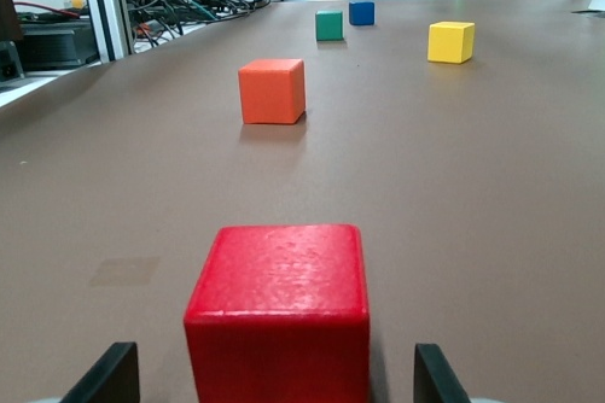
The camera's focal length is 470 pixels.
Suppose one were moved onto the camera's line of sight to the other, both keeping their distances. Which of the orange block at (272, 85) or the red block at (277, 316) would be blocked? The orange block
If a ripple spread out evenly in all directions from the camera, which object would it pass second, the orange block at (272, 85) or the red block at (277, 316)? The orange block
